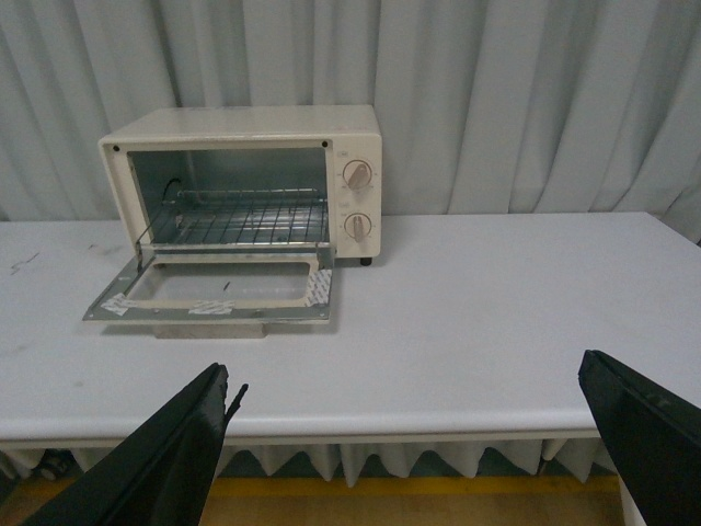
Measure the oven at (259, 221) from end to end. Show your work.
True size ≈ 35.2 cm
Edge pixels: (122, 221), (380, 221)
Size in the image = 380 − 122 = 258 px
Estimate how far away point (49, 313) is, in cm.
57.1
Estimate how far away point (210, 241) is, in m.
0.639
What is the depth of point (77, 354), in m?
0.502
